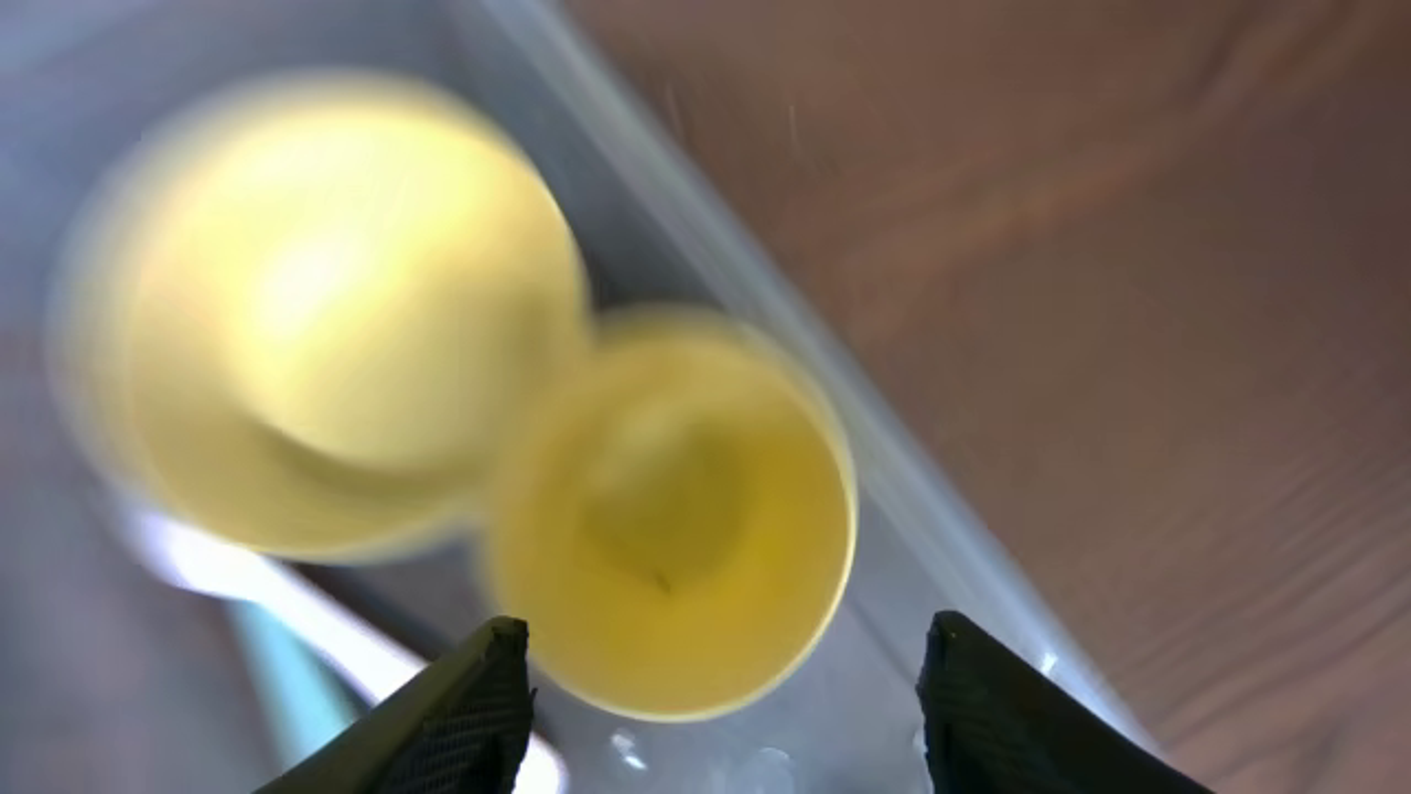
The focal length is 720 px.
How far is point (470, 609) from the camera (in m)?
0.232
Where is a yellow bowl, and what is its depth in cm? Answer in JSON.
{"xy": [673, 530], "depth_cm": 22.4}
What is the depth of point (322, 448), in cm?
21.5
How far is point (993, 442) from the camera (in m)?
0.253
